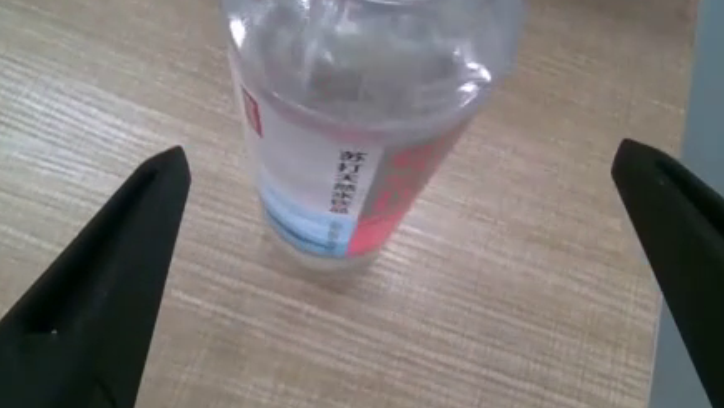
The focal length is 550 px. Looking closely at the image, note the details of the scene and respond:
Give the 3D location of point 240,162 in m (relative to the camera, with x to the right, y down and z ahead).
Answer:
(-0.058, -0.020, 0.256)

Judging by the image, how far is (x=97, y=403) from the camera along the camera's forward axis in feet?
0.25

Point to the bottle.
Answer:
(362, 90)

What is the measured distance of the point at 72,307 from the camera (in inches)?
3.13

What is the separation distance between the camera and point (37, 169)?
9.62 inches

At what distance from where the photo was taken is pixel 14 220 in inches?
9.36

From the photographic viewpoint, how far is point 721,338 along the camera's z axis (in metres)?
0.09

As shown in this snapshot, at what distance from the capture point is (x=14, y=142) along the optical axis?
9.73 inches

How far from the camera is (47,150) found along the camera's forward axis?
0.25 meters

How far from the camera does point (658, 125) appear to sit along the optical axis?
0.29 meters
